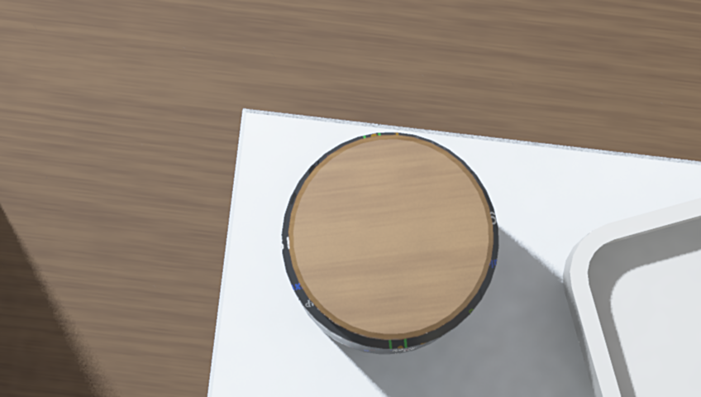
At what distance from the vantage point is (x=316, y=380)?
0.974m

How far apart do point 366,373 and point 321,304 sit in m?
0.135

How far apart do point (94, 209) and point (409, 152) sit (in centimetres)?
94.7

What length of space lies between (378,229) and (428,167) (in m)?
0.032

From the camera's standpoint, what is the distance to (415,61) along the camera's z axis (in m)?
1.780

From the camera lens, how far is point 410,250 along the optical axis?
2.782 feet

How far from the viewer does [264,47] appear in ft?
5.844

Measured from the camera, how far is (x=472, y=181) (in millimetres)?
851

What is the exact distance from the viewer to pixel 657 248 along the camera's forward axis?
977mm

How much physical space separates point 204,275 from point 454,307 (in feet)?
3.058

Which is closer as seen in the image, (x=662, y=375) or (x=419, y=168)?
(x=419, y=168)

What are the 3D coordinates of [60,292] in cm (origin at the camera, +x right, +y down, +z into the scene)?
(-24.0, 7.8, 176.2)

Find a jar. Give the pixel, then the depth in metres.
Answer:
(389, 241), 0.848 metres

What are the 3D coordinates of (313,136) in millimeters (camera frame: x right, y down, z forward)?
(-17, -29, 985)

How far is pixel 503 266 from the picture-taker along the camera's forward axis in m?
0.979

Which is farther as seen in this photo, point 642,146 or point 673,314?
point 642,146

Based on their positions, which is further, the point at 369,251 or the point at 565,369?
the point at 565,369

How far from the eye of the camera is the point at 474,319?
97.7cm
